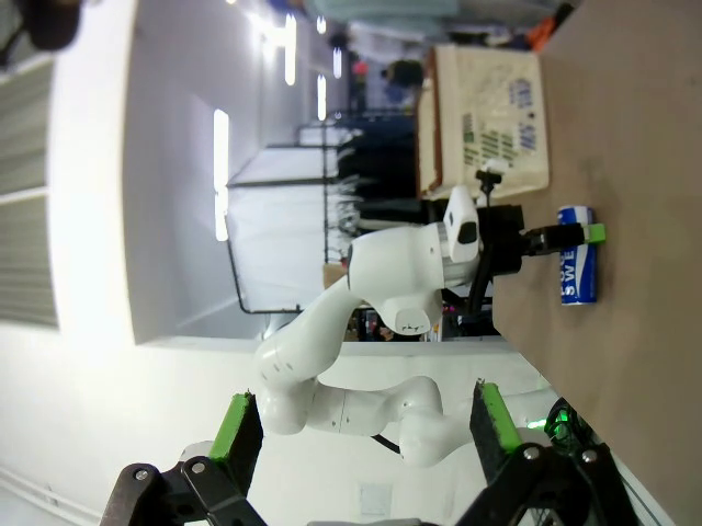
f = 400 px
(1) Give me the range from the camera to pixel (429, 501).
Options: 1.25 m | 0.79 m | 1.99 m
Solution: 1.99 m
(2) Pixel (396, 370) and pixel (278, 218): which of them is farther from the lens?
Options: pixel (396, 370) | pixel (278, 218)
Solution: pixel (278, 218)
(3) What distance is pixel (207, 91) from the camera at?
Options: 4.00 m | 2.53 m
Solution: 2.53 m
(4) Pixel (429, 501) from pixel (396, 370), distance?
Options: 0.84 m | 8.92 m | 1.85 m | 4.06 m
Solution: 0.84 m
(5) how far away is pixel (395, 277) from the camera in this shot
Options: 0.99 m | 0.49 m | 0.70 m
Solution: 0.49 m
